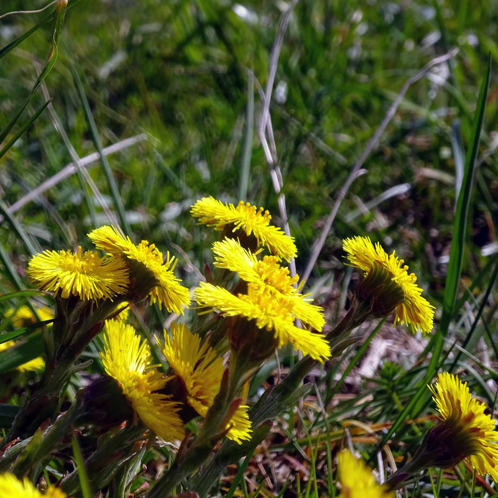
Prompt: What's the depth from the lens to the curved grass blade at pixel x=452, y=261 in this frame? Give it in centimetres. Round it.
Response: Roughly 21 cm.

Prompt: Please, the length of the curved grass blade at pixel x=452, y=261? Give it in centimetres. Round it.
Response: Approximately 10 cm.

